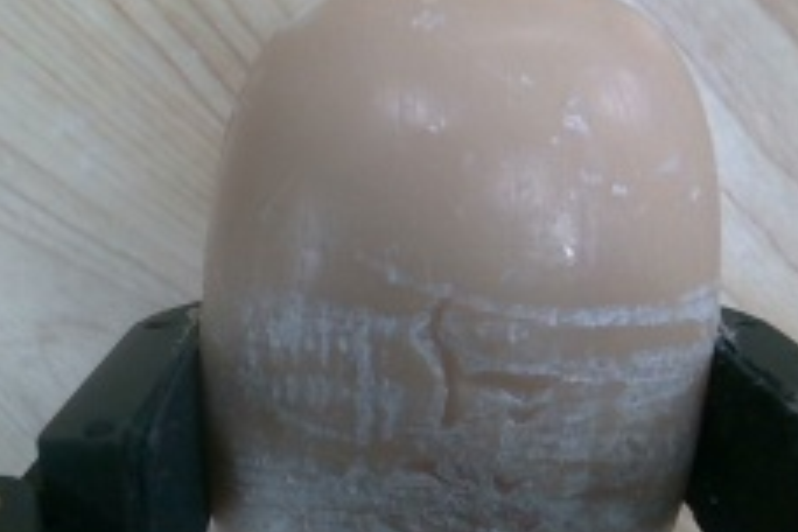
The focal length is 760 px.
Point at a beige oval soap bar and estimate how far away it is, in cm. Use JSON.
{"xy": [460, 299], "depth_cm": 6.6}
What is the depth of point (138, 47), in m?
0.110
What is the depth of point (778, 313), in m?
0.130
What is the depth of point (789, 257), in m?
0.127
